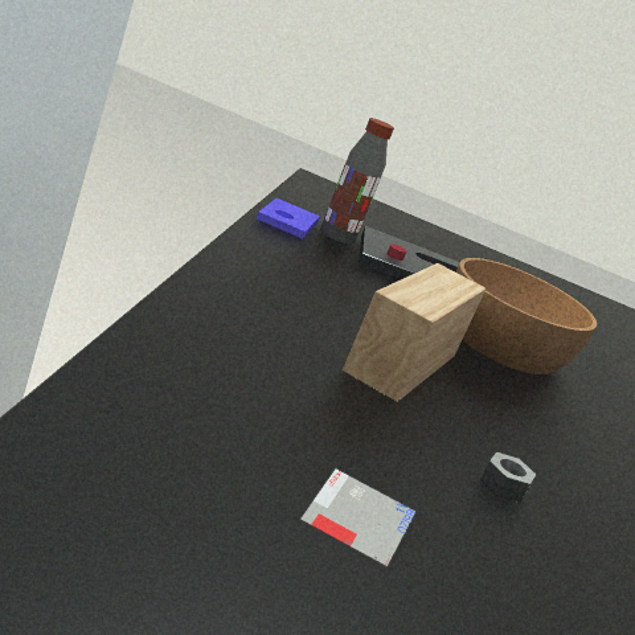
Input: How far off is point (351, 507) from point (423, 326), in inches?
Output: 7
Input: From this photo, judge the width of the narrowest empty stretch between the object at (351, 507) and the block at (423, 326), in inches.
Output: 6
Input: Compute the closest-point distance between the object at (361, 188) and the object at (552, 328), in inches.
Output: 6
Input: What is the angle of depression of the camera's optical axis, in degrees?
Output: 22
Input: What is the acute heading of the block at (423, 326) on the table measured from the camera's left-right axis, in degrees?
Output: 62
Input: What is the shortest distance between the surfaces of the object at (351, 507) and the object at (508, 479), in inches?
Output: 4
